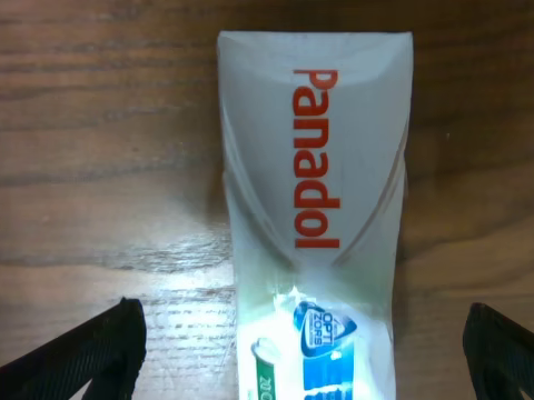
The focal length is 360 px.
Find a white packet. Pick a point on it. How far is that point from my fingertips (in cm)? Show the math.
Where the fingertips would meet: pixel (303, 330), depth ≈ 9.5 cm
White packet: pixel (315, 87), depth ≈ 8.6 cm
Forward = object depth − fingertip depth = 8.6 − 9.5 = -0.9 cm
Right of the fingertips ≈ 0.3 cm
Down from the fingertips ≈ -6.1 cm
Straight-line distance = √(forward² + right² + down²) = √((-0.9)² + 0.3² + (-6.1)²) = 6.2 cm
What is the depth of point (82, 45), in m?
0.110
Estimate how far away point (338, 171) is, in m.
0.089
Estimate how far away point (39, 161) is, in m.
0.119
